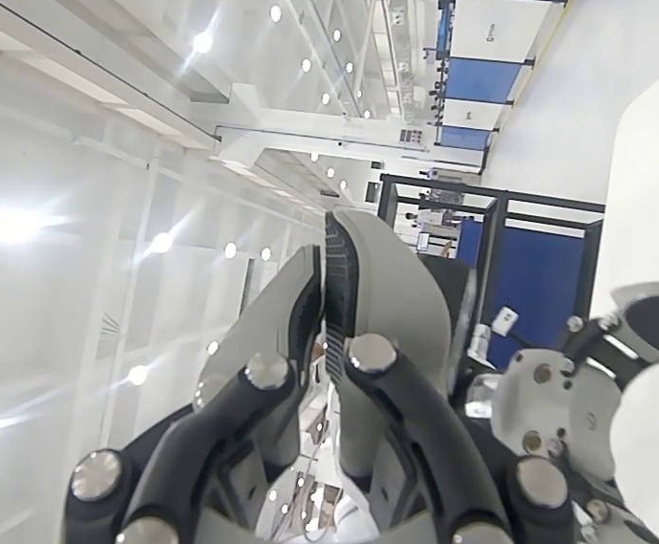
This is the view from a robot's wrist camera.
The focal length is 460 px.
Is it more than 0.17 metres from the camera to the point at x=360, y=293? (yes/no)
No
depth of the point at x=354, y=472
10.2 centimetres
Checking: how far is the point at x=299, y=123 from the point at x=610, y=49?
311.9 centimetres
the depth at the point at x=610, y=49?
300.2 centimetres
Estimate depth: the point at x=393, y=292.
10.7 centimetres
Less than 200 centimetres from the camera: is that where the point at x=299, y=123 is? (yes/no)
No
